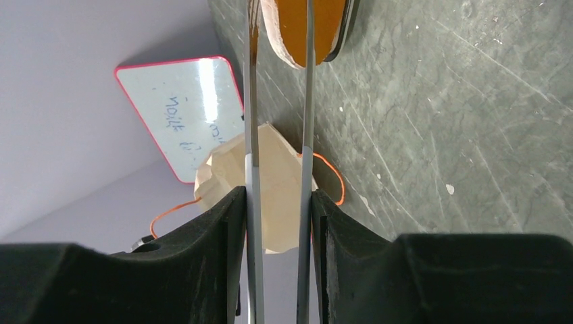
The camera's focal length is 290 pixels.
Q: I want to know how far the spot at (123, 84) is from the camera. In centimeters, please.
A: 72.0 cm
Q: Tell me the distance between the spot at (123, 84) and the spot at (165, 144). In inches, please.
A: 8.0 in
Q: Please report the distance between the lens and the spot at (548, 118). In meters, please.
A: 0.164 m
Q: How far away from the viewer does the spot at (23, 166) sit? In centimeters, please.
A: 76.5 cm
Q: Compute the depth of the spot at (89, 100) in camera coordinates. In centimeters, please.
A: 72.2 cm
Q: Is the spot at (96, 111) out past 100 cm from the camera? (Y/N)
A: N
